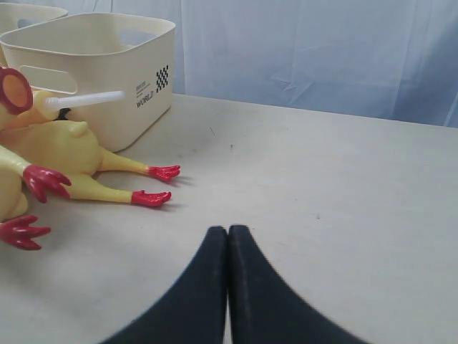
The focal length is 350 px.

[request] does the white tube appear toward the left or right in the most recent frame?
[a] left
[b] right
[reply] a
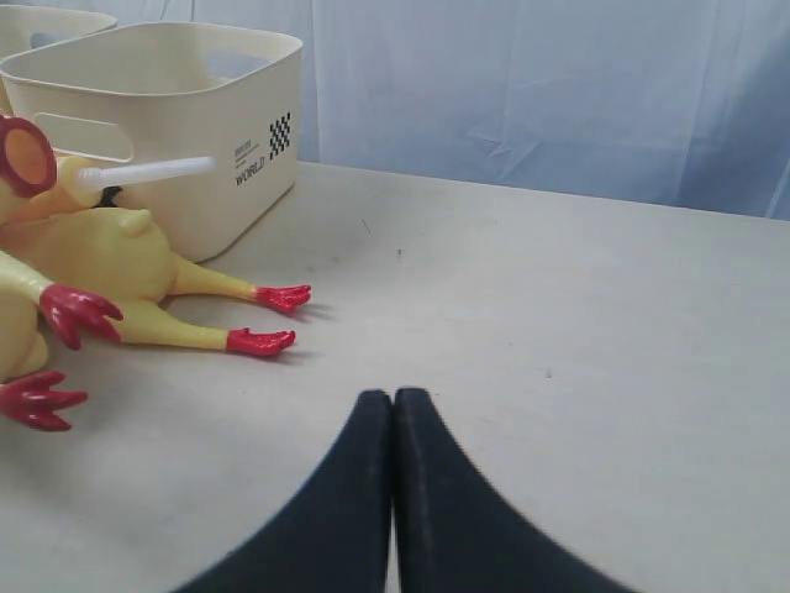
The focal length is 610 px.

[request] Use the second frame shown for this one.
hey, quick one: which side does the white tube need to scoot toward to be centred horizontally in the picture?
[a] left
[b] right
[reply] b
